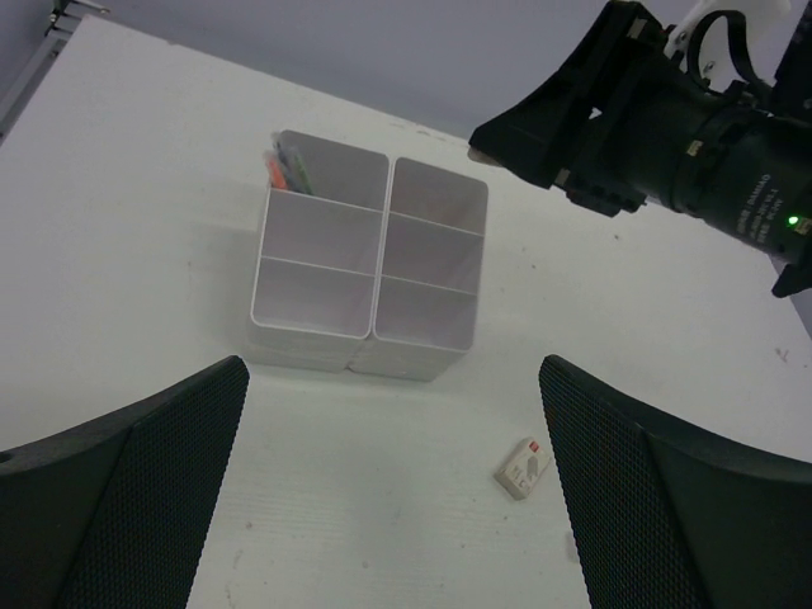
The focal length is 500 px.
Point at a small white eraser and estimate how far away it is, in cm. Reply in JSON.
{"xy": [520, 472], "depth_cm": 45.1}
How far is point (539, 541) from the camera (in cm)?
43.9
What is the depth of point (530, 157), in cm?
28.6
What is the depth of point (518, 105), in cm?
29.7
